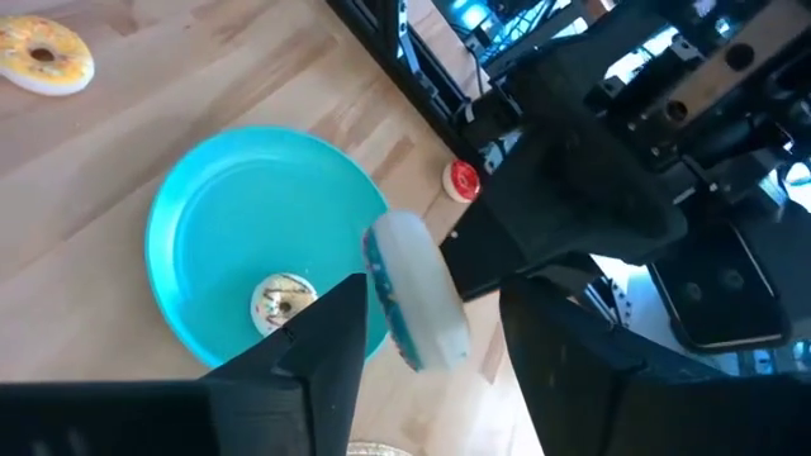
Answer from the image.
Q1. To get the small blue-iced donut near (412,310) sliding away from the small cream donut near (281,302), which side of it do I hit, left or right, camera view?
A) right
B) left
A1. B

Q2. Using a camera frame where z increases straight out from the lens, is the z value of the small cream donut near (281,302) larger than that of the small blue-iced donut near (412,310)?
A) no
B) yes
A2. B

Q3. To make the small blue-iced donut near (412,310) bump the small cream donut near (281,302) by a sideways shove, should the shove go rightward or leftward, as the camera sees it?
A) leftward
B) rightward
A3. A

